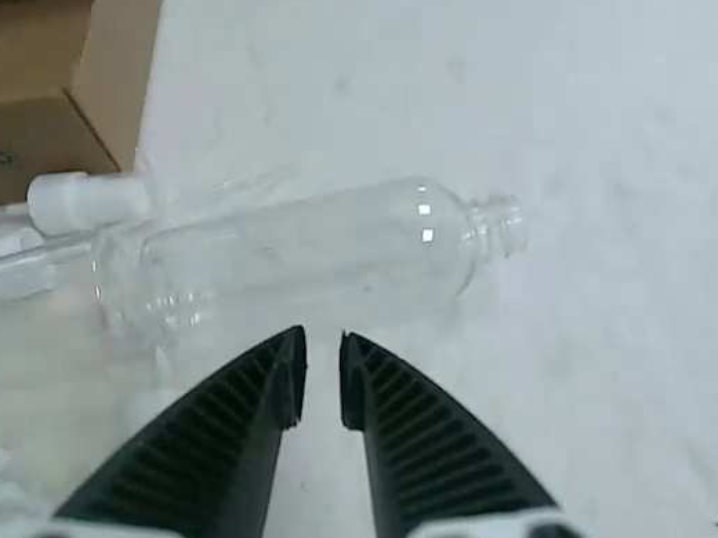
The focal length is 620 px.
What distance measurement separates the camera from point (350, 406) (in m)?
0.127

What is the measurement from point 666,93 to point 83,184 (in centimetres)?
24.5

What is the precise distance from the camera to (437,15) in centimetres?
31.4

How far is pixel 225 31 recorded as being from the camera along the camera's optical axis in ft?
1.079

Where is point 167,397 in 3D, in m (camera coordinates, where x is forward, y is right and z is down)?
(0.218, -0.067, 0.045)

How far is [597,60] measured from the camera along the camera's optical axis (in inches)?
11.23

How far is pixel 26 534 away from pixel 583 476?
163 mm

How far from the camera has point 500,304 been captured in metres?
0.224

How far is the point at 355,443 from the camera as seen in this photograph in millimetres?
207

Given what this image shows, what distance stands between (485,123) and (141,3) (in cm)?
18.9

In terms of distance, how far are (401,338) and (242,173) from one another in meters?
0.105

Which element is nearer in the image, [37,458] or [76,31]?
[37,458]

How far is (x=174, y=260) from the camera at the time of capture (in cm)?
24.7

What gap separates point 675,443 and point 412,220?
0.380 feet

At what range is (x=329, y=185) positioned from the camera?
0.258m

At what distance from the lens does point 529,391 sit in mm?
207

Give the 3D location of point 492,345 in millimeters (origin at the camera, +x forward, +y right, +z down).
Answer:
(217, 46, 27)

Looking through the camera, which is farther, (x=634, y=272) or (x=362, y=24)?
(x=362, y=24)

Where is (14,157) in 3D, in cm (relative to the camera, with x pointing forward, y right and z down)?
(25.9, -14.4, -4.7)

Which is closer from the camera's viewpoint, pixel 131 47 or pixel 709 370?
pixel 709 370

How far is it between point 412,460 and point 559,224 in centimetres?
16.3
